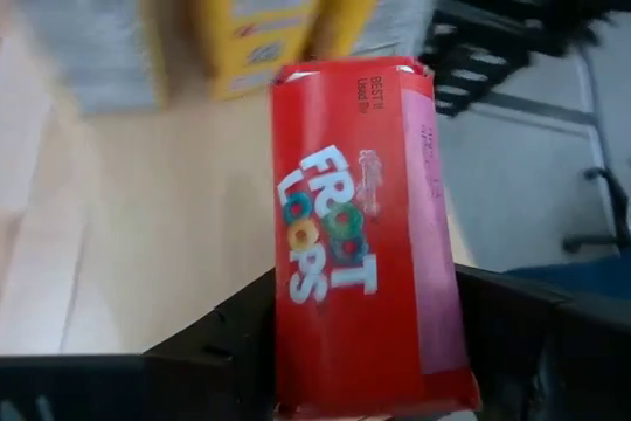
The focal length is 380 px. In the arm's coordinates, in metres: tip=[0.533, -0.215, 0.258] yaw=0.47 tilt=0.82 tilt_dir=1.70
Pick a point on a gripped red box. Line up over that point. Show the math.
Gripped red box: at (362, 222)
Going straight down, the gripper lands at: (358, 279)
Error right in the image ≈ -0.014 m
Error up in the image ≈ 0.004 m
Image right, in the arm's axes = (cos(yaw), sin(yaw)) = (cos(0.47), sin(0.47)) = (0.892, 0.453)
Image up, in the arm's axes = (-sin(yaw), cos(yaw)) = (-0.453, 0.892)
Move = error right × image right + error up × image up = -0.014 × (0.892, 0.453) + 0.004 × (-0.453, 0.892) = (-0.014, -0.003) m
Goal = tip + move = (0.533, -0.215) + (-0.014, -0.003) = (0.519, -0.218) m
Distance to move = √((-0.014)² + (-0.003)²) = 0.014 m
Lined up already (within 0.02 m)? 0.014 < 0.02, so yes
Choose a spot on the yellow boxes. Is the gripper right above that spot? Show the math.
Yellow boxes: at (262, 42)
Going straight down, the gripper lands at: (358, 279)
Error right in the image ≈ -0.029 m
Error up in the image ≈ 0.120 m
Image right, in the arm's axes = (cos(yaw), sin(yaw)) = (cos(0.47), sin(0.47)) = (0.892, 0.453)
Image up, in the arm's axes = (-sin(yaw), cos(yaw)) = (-0.453, 0.892)
Move = error right × image right + error up × image up = -0.029 × (0.892, 0.453) + 0.120 × (-0.453, 0.892) = (-0.080, 0.094) m
Goal = tip + move = (0.533, -0.215) + (-0.080, 0.094) = (0.453, -0.121) m
Distance to move = √((-0.080)² + 0.094²) = 0.123 m
Lined up (within 0.02 m)? 0.123 ≥ 0.02, so no
